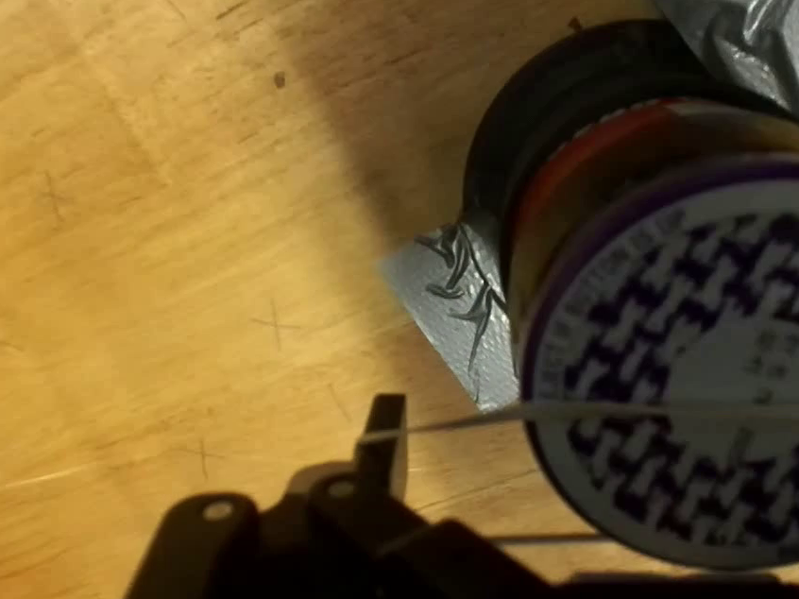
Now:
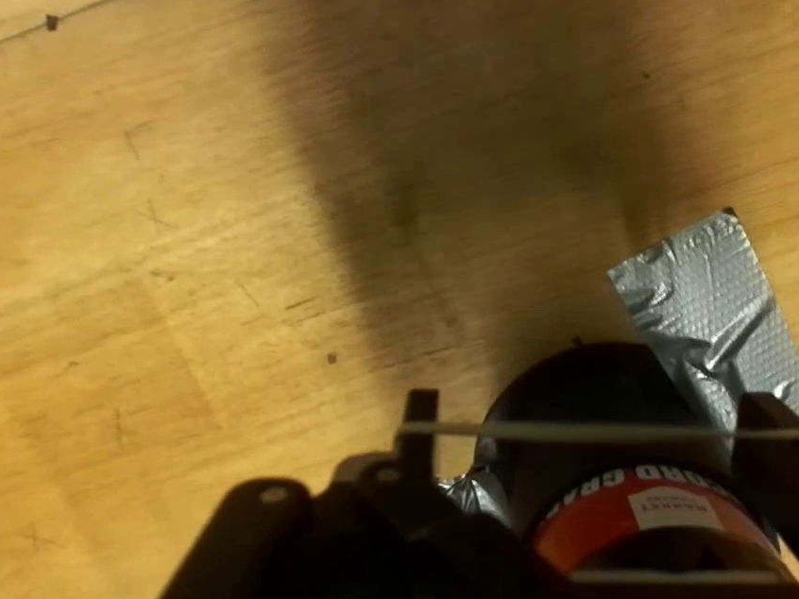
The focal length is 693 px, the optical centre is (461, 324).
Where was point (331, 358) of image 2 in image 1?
[278, 81]
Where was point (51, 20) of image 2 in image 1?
out of view
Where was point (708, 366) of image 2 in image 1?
[746, 38]
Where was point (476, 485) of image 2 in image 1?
[468, 229]
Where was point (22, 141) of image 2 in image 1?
out of view
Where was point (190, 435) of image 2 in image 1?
[133, 198]
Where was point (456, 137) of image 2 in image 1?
out of view
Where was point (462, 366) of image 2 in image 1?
[436, 75]
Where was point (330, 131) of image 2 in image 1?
out of view
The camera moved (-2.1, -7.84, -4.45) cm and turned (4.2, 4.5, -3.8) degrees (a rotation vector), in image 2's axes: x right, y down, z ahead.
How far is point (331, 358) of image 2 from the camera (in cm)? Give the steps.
Match in image 1: (278, 81)
Lens distortion: small
Corrected for the turn = (278, 81) rotated by (-4.2, -4.5, 3.8) degrees = (239, 119)
Shift in y = 119 - 358 = -239 px
Pixels from centre = 119 - 324 = -205 px
Depth = (focal length · move down - pixels from centre · move ahead) / shift = (693 · (-7.84) - (-205) · (-4.45)) / (-239) = (-5433.12 - 912.25) / (-239) = -6345.37 / (-239) = 26.5 cm
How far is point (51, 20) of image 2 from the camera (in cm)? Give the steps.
Match in image 1: out of view, so can't triangulate
Estimated depth ≈ 22.6 cm
